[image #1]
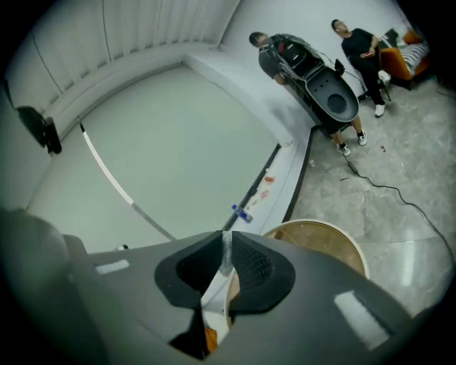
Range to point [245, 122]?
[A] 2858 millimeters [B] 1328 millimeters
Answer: [B]
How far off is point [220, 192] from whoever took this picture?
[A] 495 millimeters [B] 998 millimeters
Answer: [B]
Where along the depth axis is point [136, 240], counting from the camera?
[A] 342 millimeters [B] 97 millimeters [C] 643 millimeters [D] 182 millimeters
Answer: [C]
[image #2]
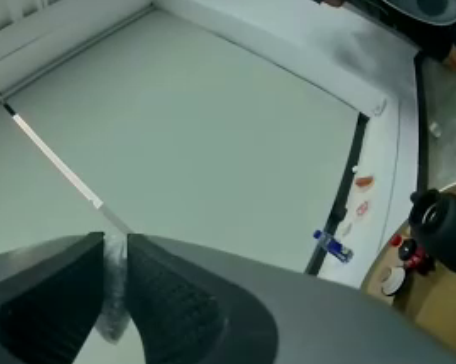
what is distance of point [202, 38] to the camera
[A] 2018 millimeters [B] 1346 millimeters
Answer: [A]
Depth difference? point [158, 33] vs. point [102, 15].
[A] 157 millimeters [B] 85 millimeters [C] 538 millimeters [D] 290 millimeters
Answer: [D]
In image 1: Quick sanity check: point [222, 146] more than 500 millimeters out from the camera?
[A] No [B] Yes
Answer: [B]
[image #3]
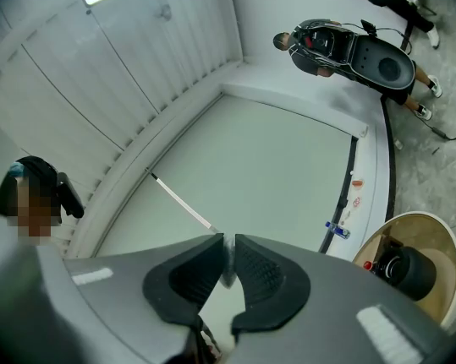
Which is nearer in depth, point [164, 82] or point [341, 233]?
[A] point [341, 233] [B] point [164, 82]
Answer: [A]
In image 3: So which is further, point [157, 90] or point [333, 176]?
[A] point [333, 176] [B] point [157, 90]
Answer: [B]
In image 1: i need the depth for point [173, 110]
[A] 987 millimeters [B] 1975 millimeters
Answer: [A]
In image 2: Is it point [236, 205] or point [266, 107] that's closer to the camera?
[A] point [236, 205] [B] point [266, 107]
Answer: [A]
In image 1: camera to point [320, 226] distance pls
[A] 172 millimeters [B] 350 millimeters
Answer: [B]
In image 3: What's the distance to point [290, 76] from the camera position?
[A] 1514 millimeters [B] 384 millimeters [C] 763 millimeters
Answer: [A]
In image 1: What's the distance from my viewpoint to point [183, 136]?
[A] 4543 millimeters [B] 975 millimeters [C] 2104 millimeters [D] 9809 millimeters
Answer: [B]
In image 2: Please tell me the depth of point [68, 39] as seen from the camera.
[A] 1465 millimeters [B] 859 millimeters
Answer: [A]
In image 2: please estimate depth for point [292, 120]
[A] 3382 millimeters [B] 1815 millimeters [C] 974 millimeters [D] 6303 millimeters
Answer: [B]
